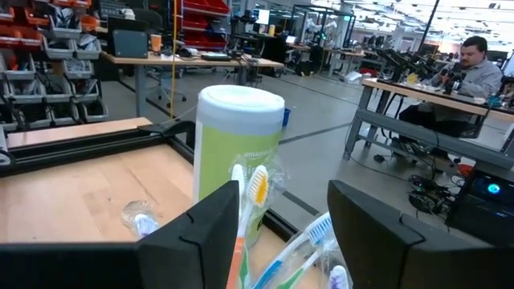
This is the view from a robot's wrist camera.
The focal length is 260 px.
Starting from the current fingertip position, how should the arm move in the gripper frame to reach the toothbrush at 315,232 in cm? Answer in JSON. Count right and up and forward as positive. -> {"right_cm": 3.6, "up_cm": -8.6, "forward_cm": 7.8}
